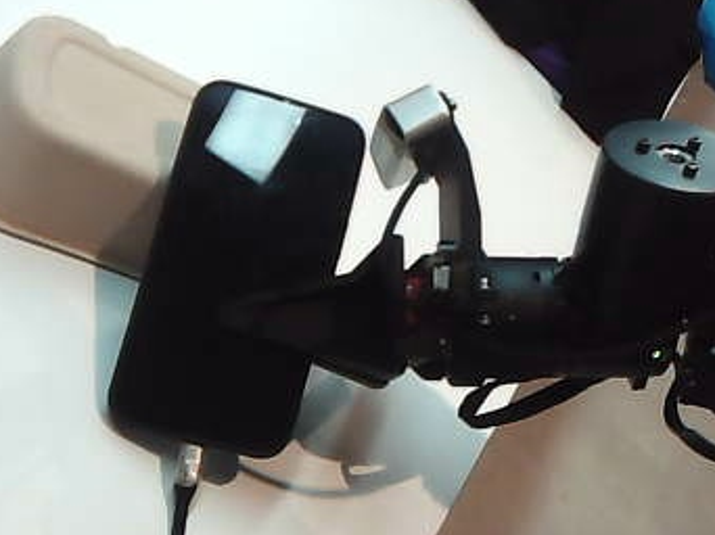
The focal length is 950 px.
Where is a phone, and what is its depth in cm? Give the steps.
Pixel: (228, 262)
Edges: (192, 441), (289, 99)
Apparent size = sqrt((289 - 192)^2 + (441 - 99)^2) = 355 px
Actual size: about 17.7 cm
Depth = focal length * actual size / apparent size = 950 * 17.7 / 355 = 47.4 cm
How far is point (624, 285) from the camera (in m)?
0.404
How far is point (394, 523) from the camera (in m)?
0.496
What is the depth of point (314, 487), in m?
0.474
